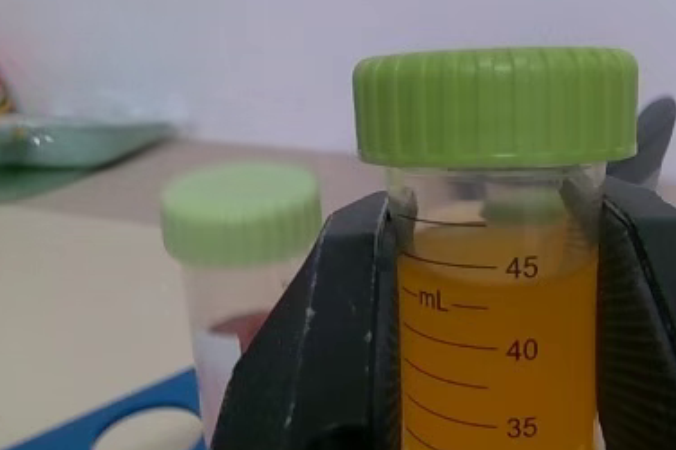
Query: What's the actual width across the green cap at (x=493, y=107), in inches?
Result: 0.5 inches
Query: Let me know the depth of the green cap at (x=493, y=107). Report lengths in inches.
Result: 2.9 inches
